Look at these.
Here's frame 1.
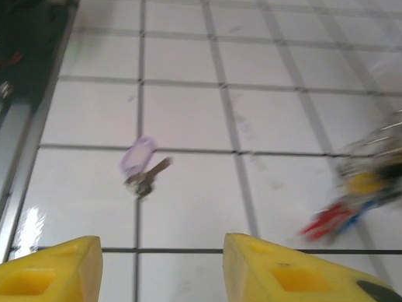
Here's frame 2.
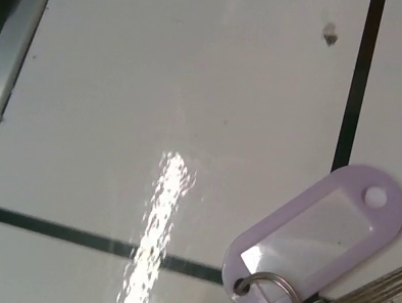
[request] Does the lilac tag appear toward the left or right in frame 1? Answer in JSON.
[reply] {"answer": "left"}
